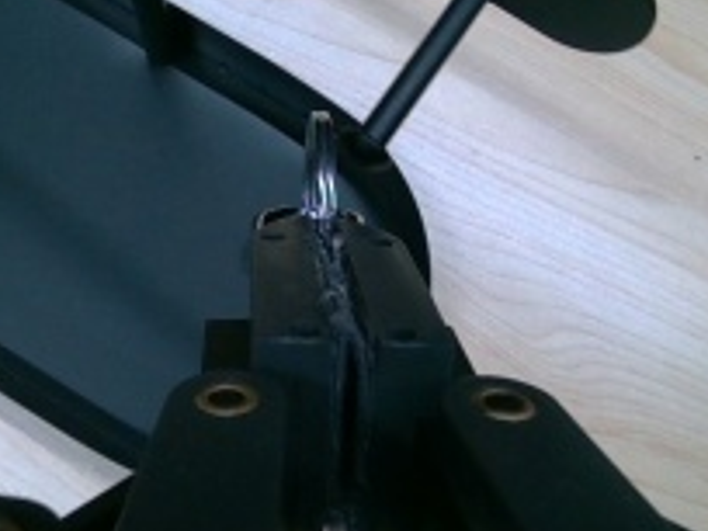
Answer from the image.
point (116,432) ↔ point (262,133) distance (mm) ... 132
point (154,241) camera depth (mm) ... 294
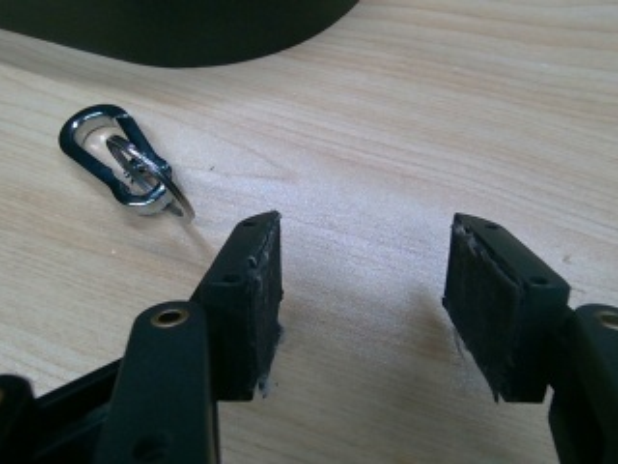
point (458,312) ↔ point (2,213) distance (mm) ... 135
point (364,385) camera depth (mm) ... 105
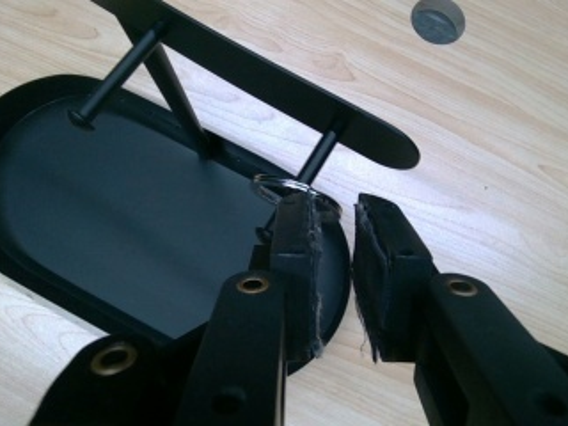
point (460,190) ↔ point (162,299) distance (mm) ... 249
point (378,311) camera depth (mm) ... 82
